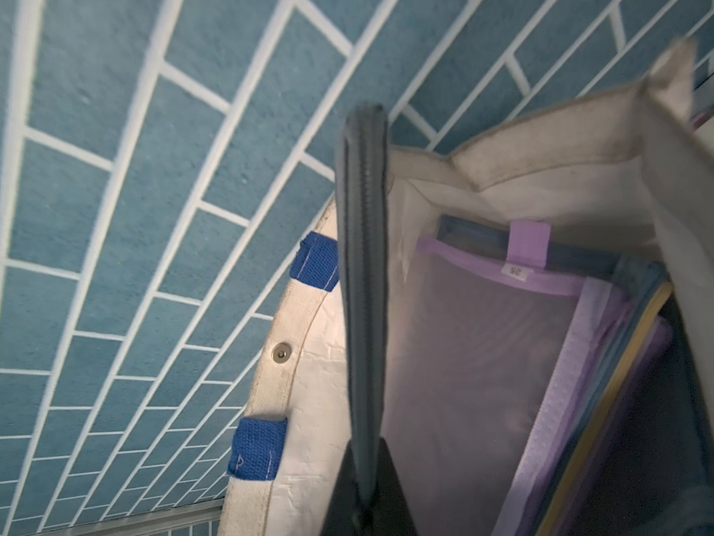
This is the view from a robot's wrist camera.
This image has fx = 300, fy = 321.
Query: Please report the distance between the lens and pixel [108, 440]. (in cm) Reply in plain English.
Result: The camera sees pixel [108, 440] at a depth of 36.3 cm.
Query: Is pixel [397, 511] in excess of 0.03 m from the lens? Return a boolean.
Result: True
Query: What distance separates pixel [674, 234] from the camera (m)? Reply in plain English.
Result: Looking through the camera, pixel [674, 234] is about 0.101 m away.
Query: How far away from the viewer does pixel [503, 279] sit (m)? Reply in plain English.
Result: Pixel [503, 279] has a depth from the camera of 0.169 m.
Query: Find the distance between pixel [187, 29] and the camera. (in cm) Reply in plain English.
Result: The distance from the camera to pixel [187, 29] is 14.6 cm.
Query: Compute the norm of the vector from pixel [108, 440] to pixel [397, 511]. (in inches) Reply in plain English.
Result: As the crow flies, pixel [108, 440] to pixel [397, 511] is 18.0 in.
